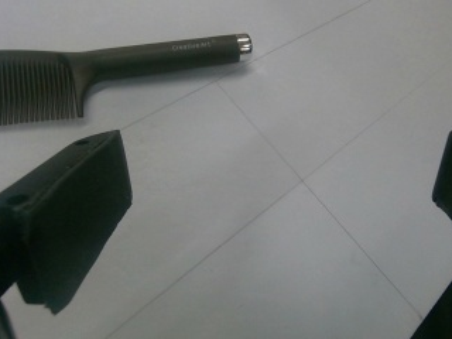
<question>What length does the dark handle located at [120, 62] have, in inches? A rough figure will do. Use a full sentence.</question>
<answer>Tip to tip, the dark handle located at [120, 62] measures about 4 in.</answer>
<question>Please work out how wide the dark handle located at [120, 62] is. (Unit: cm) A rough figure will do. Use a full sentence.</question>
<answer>The estimated width of the dark handle located at [120, 62] is 2 cm.</answer>
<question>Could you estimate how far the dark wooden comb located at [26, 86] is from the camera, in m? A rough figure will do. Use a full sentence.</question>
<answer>In camera coordinates, the dark wooden comb located at [26, 86] has a depth of 0.18 m.</answer>
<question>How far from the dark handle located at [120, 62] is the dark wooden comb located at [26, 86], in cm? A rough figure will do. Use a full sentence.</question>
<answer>The distance from the dark wooden comb located at [26, 86] to the dark handle located at [120, 62] is 5 cm.</answer>
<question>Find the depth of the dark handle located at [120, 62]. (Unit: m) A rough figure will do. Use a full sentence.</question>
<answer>The dark handle located at [120, 62] appears at a camera distance of 0.19 m.</answer>
